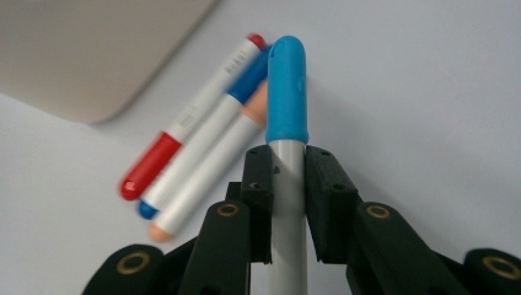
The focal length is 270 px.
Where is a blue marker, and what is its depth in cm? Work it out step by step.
Position in the image: (183, 164)
Edges: (200, 128), (216, 140)
Span in pixels = sqrt((216 - 200)^2 + (140 - 128)^2) = 20 px
True span ≈ 1.2 cm
Distance = focal length * true span / span in pixels = 270 * 1.2 / 20 = 16.2 cm
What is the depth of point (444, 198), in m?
0.140
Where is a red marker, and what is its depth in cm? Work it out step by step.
Position in the image: (146, 169)
Edges: (123, 197), (258, 35)
Span in pixels = sqrt((258 - 123)^2 + (197 - 35)^2) = 211 px
True span ≈ 13.3 cm
Distance = focal length * true span / span in pixels = 270 * 13.3 / 211 = 17.0 cm
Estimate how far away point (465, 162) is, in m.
0.143
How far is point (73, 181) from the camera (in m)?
0.181
